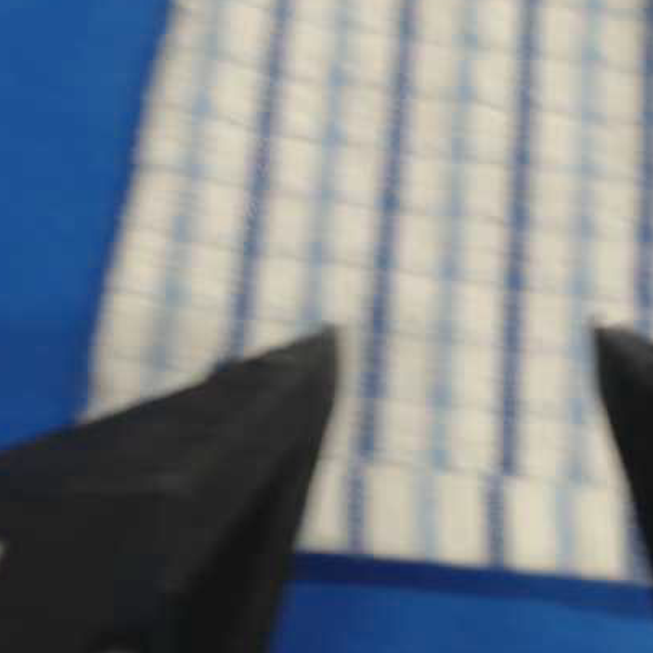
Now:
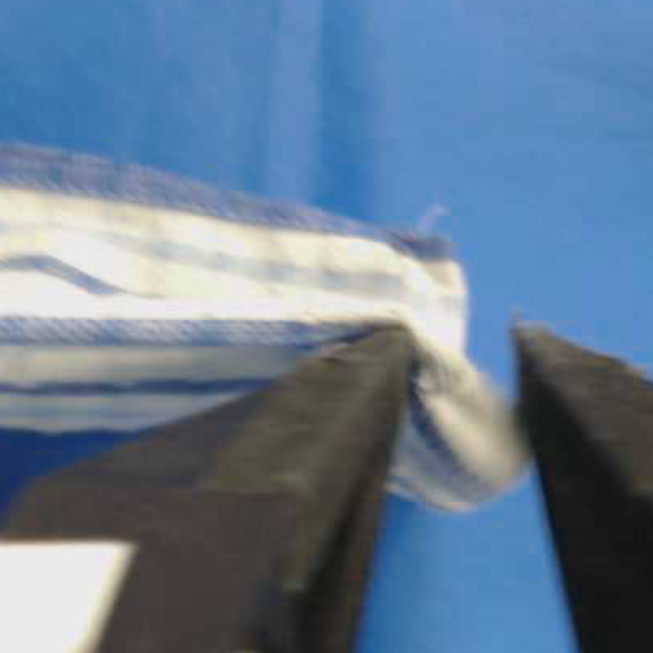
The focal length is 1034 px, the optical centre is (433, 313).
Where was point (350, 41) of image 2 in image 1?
out of view
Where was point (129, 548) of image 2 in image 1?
on the gripper
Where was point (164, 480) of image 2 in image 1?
on the gripper
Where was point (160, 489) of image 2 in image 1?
on the gripper
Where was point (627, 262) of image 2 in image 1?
out of view
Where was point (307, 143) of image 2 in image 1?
out of view
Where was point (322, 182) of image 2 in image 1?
out of view
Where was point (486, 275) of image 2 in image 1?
out of view
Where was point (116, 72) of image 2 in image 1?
out of view
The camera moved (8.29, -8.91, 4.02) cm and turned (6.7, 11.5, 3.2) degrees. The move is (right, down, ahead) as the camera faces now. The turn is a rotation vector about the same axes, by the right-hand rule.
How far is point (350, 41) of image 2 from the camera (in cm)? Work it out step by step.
Same point in image 1: out of view, so can't triangulate
Depth by eye: about 28.7 cm
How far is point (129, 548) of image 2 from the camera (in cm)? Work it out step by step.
Same point in image 1: it moves with the camera, so can't triangulate
Depth by eye: about 7.6 cm
